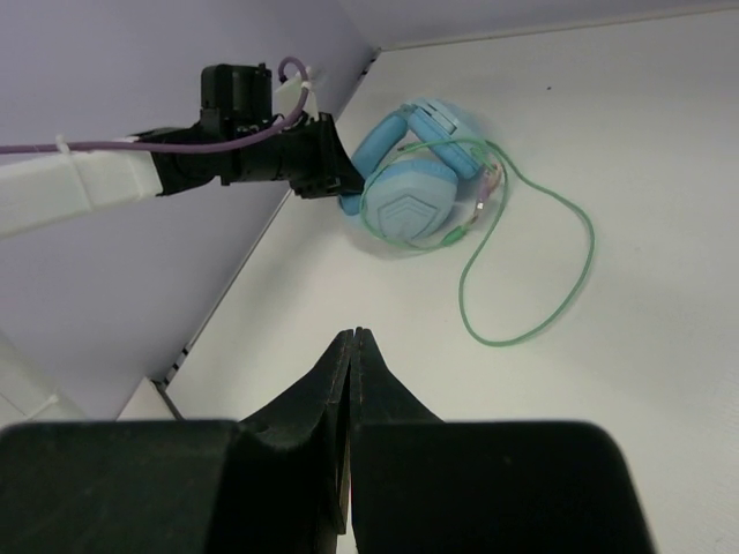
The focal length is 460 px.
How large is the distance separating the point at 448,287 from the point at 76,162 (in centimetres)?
36.5

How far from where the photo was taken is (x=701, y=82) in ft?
1.382

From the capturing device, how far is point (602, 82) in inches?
19.32

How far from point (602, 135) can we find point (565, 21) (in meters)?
0.215

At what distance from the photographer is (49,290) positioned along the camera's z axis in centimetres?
65.8

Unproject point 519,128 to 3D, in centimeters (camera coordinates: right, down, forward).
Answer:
(17.2, -17.7, 53.2)

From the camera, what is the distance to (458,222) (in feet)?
1.714

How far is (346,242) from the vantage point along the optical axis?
62.4 cm

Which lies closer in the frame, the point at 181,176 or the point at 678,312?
the point at 678,312

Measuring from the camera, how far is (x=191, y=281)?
0.783 m

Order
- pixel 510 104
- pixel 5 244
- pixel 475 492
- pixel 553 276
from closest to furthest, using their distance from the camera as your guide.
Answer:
pixel 475 492, pixel 553 276, pixel 510 104, pixel 5 244

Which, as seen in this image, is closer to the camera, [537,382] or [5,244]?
[537,382]

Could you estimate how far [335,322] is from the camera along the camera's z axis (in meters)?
0.567

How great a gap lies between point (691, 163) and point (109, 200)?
515 millimetres

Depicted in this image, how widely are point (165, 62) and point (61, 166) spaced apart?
1.189 feet

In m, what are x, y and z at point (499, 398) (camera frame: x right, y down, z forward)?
(0.112, 0.104, 0.399)

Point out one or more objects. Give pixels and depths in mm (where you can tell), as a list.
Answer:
- headphones [410, 196]: 494 mm
- cable [561, 308]

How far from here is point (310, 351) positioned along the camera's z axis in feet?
1.874
